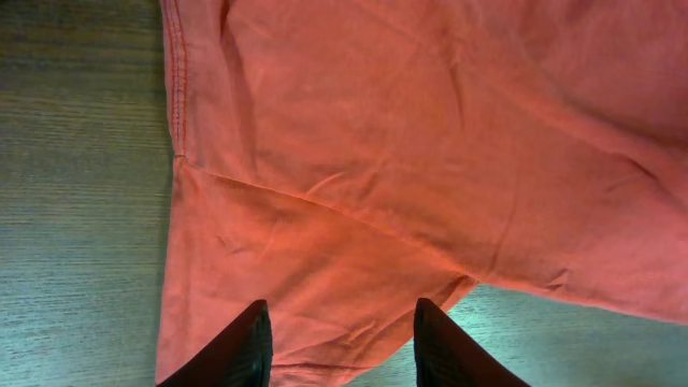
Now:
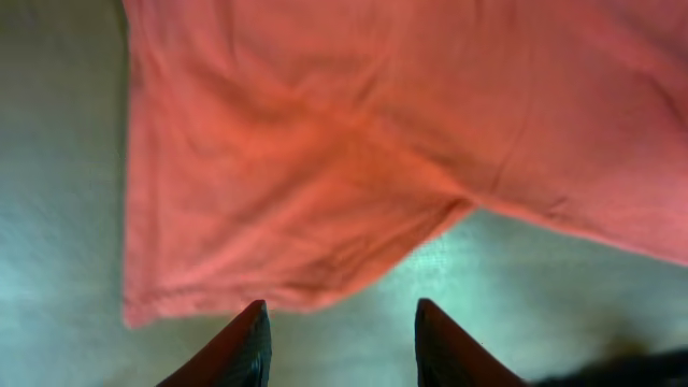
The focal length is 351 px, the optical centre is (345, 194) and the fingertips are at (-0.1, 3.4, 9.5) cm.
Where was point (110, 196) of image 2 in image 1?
[152, 295]
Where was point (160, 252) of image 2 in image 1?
[189, 337]
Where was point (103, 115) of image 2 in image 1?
[149, 224]
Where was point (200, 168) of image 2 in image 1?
[227, 262]
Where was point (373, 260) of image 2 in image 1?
[384, 339]
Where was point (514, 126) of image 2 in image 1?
[505, 209]
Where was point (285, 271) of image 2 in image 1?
[302, 351]
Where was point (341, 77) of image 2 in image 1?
[346, 180]
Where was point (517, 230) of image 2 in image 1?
[523, 304]
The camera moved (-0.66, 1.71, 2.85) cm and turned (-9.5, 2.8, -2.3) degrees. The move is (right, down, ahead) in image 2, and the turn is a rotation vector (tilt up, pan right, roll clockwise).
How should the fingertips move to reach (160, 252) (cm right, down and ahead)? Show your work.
Same point in image 1: (189, 337)
Lens distortion: small, but the shift is too small to rely on once the turn is undone
Depth by eye: about 19.5 cm
Right of the camera = (x - centre x) * depth / focal length = (160 - 345) * 19.5 / 351 = -10.3 cm
Down from the camera = (y - centre y) * depth / focal length = (252 - 194) * 19.5 / 351 = 3.2 cm
Offset = (right, down, depth) - fingertips = (-10.3, 3.2, 19.5) - (-0.1, 3.4, 9.5) = (-10.2, -0.2, 10.0) cm
Between the fingers? no
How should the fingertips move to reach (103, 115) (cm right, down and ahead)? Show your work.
Same point in image 1: (149, 224)
Lens distortion: small
Corrected for the turn = (149, 224) rotated by (9.5, -2.8, 2.3) degrees = (126, 157)
Disparity in y = 157 - 115 = 42 px
Pixels from centre = 157 - 194 = -37 px
Depth = (focal length * move down - pixels from centre * move ahead) / disparity = (351 * 1.71 - (-37) * 2.85) / 42 = (600.21 - (-105.45)) / 42 = 705.66 / 42 = 16.8 cm
Right of the camera = (x - centre x) * depth / focal length = (103 - 345) * 16.8 / 351 = -11.6 cm
Down from the camera = (y - centre y) * depth / focal length = (115 - 194) * 16.8 / 351 = -3.8 cm
Offset = (right, down, depth) - fingertips = (-11.6, -3.8, 16.8) - (-0.1, 3.4, 9.5) = (-11.5, -7.2, 7.3) cm
Between the fingers? no
